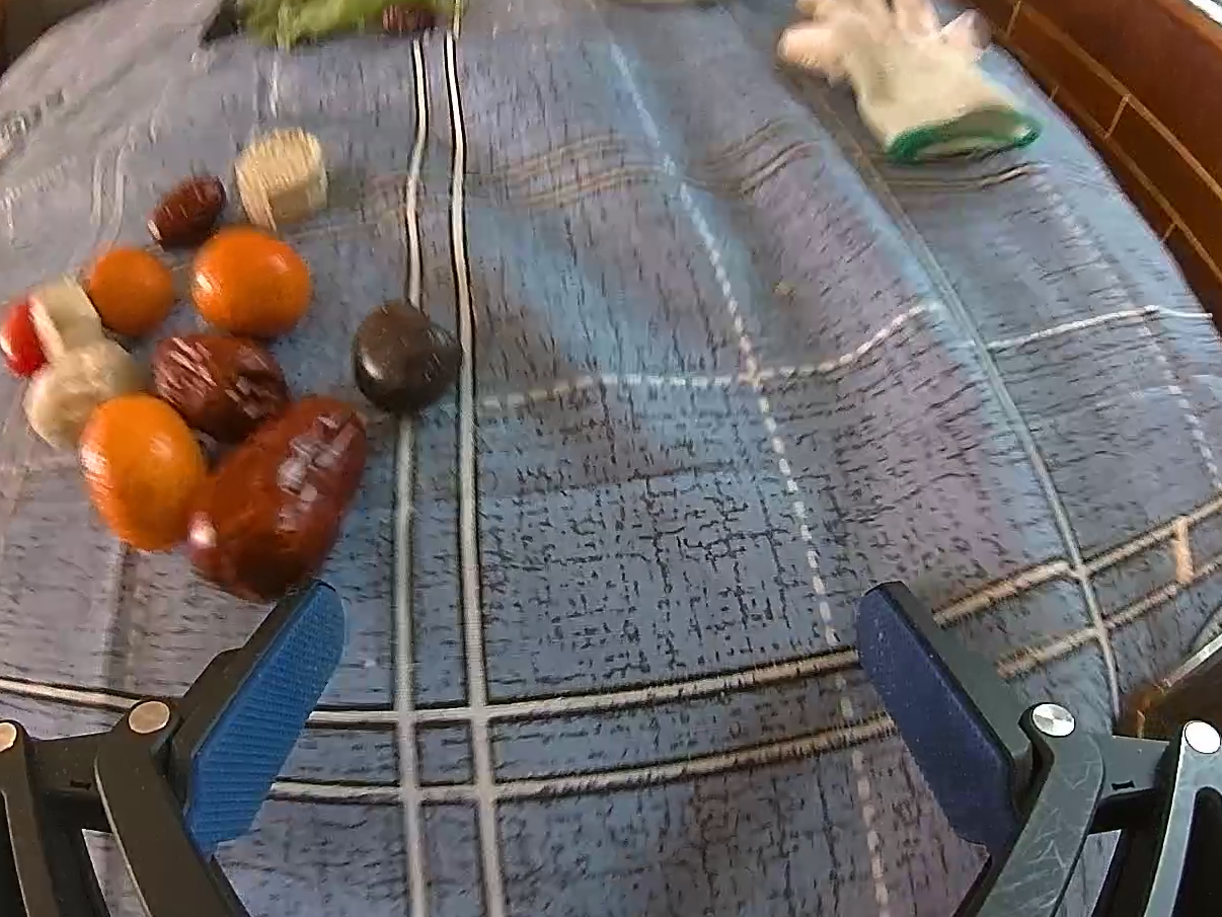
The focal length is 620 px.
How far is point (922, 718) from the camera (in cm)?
7.6
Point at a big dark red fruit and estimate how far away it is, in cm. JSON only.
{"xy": [281, 497], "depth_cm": 10.8}
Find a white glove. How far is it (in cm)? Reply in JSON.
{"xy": [904, 61], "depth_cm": 20.3}
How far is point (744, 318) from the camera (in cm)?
15.5
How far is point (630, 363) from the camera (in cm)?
14.8
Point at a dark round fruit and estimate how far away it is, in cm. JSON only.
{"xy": [404, 357], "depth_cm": 13.2}
